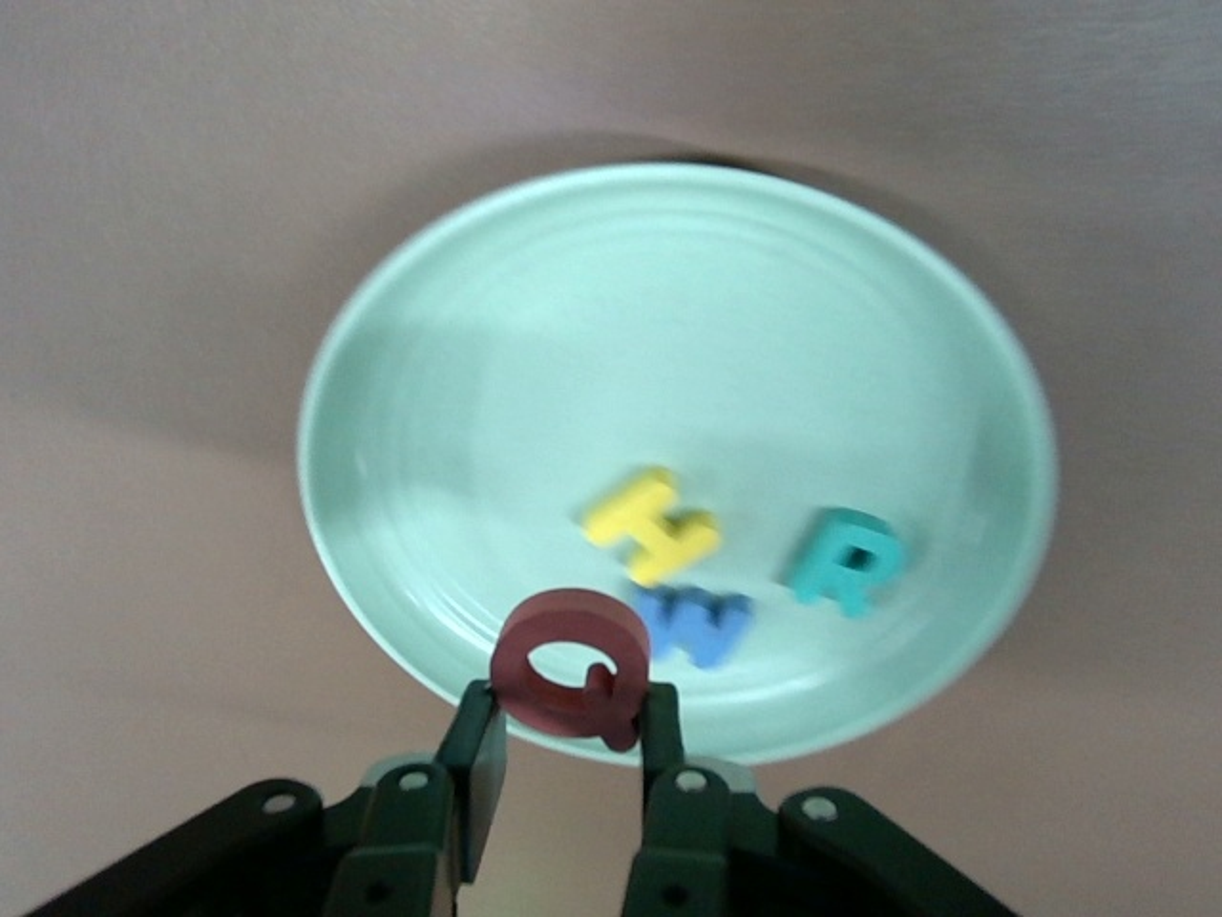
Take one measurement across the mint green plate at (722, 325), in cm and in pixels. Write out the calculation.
Physical size ≈ 19.0 cm
Edge pixels: (311, 373), (1046, 533)
Apparent size = √((1046 − 311)² + (533 − 373)²) = 752 px
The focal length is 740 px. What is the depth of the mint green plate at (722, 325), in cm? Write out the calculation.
Depth = focal length × physical size / apparent size = 740 × 19.0 / 752 = 18.7 cm
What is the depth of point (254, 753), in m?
0.329
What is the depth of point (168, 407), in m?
0.228
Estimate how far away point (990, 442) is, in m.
0.192
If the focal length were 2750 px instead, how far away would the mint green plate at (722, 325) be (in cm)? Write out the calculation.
Depth = focal length × physical size / apparent size = 2750 × 19.0 / 752 = 69.5 cm
